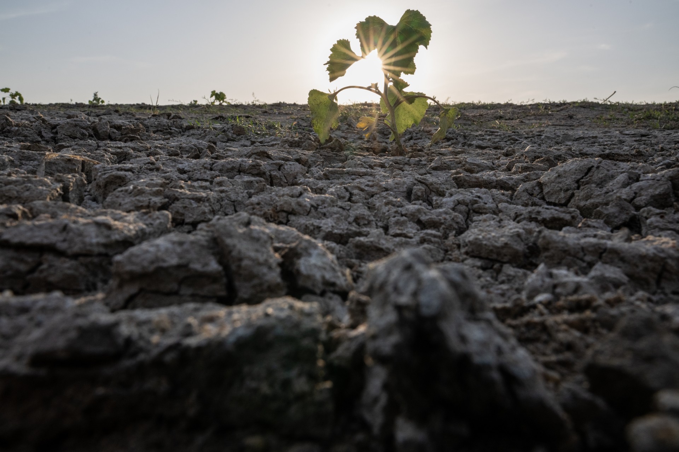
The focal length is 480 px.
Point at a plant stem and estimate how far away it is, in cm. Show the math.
Position in the image: (392, 117)
Opposite edges: (384, 71), (400, 154)
Size in pixels = √((400 - 384)² + (154 - 71)²) = 85 px
Actual size ≈ 10.1 cm
Distance = focal length × actual size / size in pixels = 480 × 10.1 / 85 = 57.0 cm
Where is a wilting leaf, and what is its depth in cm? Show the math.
Position in the image: (395, 40)
Opposite edges: (359, 40), (429, 40)
Size in pixels = 429 - 359 = 70 px
Actual size ≈ 8.1 cm
Distance = focal length × actual size / size in pixels = 480 × 8.1 / 70 = 55.5 cm
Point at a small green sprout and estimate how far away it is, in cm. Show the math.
Position in the image: (392, 69)
Opposite edges: (322, 142), (419, 12)
Size in pixels = √((419 - 322)² + (142 - 12)²) = 162 px
Actual size ≈ 19.1 cm
Distance = focal length × actual size / size in pixels = 480 × 19.1 / 162 = 56.6 cm
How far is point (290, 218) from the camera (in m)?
0.361
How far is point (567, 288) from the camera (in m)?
0.266
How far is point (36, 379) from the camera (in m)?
0.199
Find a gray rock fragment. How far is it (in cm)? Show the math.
Position in the image: (448, 361)
Opposite edges: (366, 281), (564, 444)
Size in pixels = √((564 - 366)² + (444 - 281)²) = 256 px
Actual size ≈ 10.3 cm
Distance = focal length × actual size / size in pixels = 480 × 10.3 / 256 = 19.3 cm
